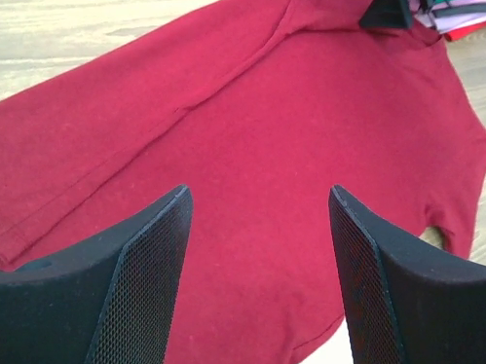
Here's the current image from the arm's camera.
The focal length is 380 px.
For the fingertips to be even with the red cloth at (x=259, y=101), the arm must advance 0.251 m.
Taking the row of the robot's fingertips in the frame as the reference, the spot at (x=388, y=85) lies above it.
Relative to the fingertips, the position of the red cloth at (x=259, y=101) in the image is higher.
